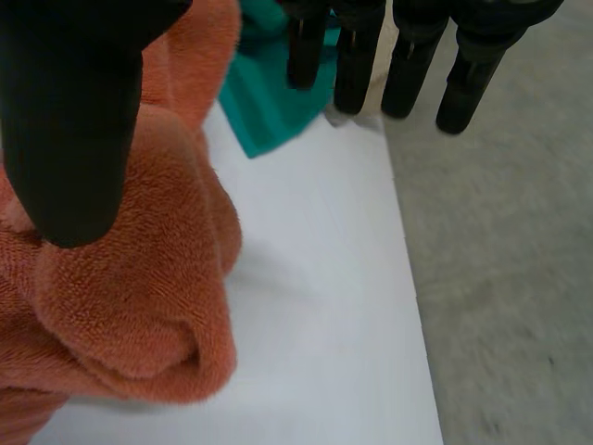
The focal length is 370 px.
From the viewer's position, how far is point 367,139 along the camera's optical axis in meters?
0.697

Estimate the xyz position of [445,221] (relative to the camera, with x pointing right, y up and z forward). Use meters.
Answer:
(0.270, -0.003, 0.646)

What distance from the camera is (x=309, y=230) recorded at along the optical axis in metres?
0.443

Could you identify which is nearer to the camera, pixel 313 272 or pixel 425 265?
pixel 313 272

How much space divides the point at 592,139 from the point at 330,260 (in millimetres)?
438

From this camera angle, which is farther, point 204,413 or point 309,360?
point 309,360

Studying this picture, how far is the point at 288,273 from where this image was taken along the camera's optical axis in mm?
387

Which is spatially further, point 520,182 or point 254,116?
point 520,182

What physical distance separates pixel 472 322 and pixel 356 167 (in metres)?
0.306

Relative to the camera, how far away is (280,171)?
43.6 centimetres

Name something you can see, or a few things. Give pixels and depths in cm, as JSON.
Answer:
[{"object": "grey hard floor", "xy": [500, 277], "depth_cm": 55.7}]

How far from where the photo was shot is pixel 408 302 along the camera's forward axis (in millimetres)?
597

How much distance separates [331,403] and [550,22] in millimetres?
723

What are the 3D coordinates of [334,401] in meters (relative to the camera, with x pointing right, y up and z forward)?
(0.042, -0.189, 0.375)

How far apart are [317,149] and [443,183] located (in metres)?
0.287

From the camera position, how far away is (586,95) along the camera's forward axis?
559mm

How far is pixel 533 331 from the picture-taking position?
507mm

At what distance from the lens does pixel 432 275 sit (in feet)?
2.069
